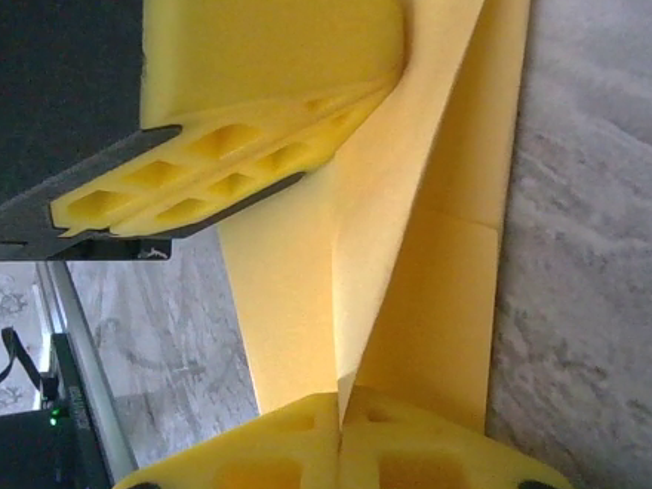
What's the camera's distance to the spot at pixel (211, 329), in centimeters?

The depth is 17.8 cm.

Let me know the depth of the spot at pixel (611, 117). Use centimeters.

Depth: 6.6 cm.

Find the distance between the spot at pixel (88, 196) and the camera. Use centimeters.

It's about 9.1 cm away.

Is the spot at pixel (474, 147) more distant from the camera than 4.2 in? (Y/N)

N

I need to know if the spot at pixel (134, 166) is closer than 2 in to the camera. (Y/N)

N

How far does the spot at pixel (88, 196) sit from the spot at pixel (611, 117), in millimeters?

My estimate is 76 mm.

